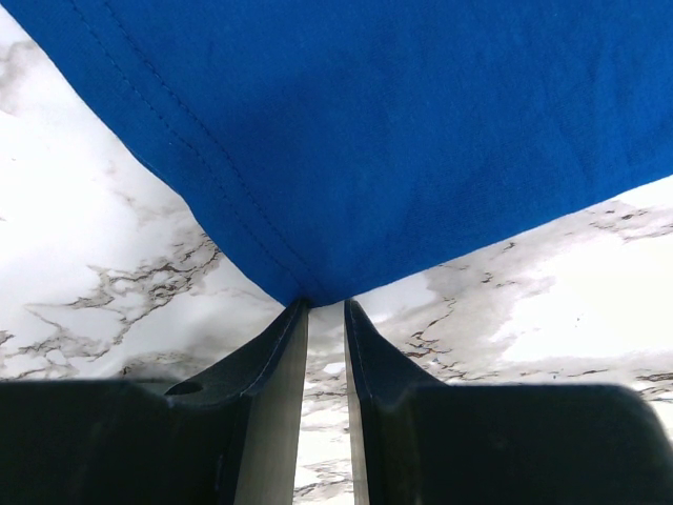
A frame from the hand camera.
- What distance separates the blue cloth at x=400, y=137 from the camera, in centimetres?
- about 11.2 cm
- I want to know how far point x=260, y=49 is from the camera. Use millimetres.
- about 103 mm
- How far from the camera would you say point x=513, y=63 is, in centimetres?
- about 9.8 cm
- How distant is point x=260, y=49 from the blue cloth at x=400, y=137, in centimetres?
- about 4.2 cm
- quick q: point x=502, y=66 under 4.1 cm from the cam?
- nope
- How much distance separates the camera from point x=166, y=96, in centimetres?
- about 11.3 cm
